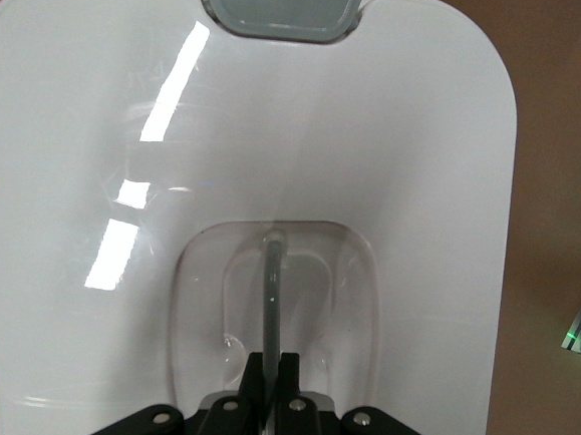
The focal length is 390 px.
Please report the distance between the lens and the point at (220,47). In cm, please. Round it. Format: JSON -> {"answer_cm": 18}
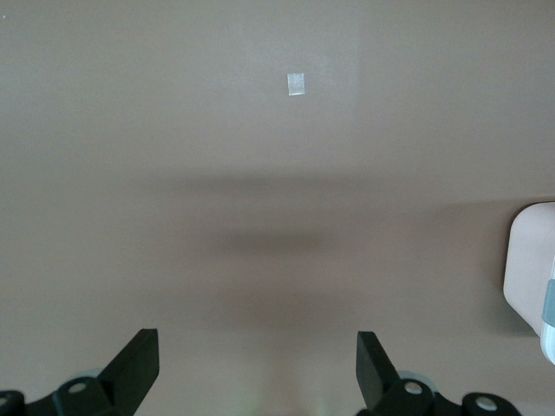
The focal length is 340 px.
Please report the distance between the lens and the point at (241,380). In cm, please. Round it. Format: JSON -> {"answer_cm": 65}
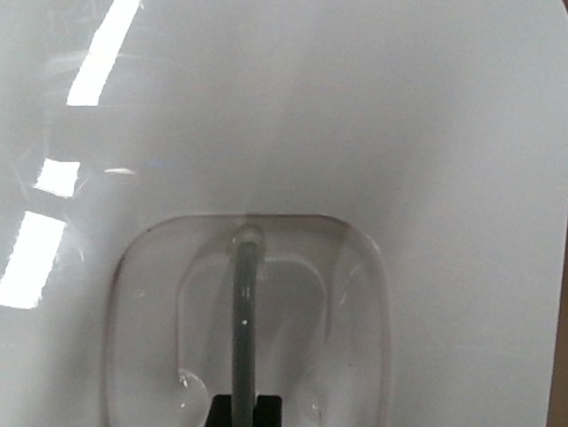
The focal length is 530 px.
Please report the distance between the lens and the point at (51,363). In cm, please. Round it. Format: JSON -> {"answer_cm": 19}
